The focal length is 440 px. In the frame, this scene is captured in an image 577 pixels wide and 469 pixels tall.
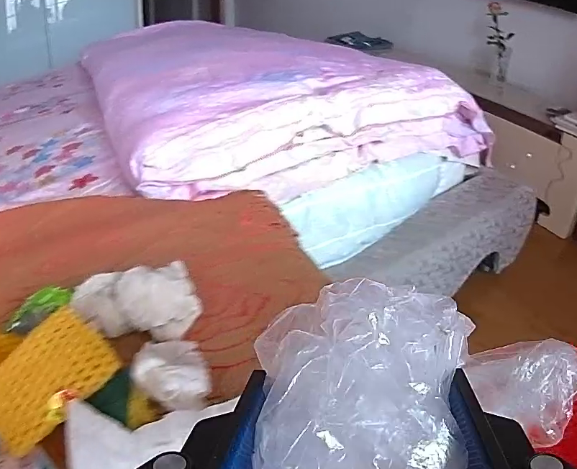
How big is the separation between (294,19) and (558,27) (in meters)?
2.155

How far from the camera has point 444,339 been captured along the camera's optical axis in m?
0.110

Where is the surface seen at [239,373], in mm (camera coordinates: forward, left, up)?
(256, 30, -82)

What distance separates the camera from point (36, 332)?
200mm

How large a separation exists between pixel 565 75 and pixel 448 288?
1238mm

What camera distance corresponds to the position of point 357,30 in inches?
104.85

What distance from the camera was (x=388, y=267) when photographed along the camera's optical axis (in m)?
0.901

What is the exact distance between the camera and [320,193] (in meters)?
0.833

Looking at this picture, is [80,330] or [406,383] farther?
[80,330]

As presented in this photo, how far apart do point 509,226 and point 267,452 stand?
3.872 feet

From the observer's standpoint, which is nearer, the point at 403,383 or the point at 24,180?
the point at 403,383

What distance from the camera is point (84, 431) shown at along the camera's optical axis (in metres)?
0.175

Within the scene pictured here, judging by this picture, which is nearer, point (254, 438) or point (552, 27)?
point (254, 438)

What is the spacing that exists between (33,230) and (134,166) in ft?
0.951

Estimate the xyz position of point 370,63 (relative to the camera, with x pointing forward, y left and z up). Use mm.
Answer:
(1110, -204, 458)

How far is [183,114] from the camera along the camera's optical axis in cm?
73.4

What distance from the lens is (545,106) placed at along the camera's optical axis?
1535 millimetres

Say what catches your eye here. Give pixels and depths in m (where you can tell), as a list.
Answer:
- pink quilt (283,96): 0.820 m
- crumpled clear plastic bag (355,429)
